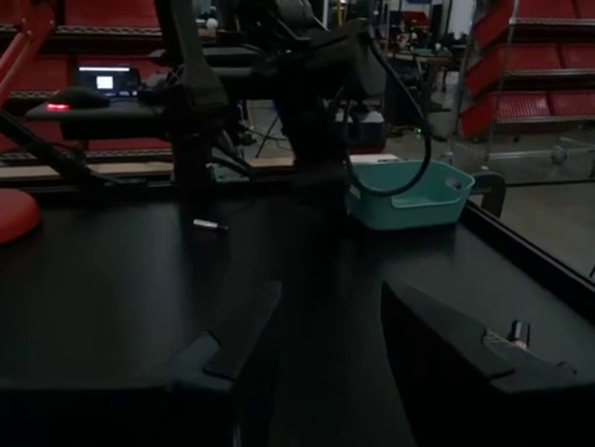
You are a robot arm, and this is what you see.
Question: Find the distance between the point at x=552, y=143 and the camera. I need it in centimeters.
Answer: 347.2

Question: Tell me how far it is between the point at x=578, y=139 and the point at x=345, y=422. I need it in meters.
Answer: 4.146

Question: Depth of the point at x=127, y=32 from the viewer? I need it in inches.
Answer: 84.6

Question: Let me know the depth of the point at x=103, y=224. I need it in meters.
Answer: 0.496

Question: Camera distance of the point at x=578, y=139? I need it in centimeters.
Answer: 352.2

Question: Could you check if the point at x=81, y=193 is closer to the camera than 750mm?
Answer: Yep

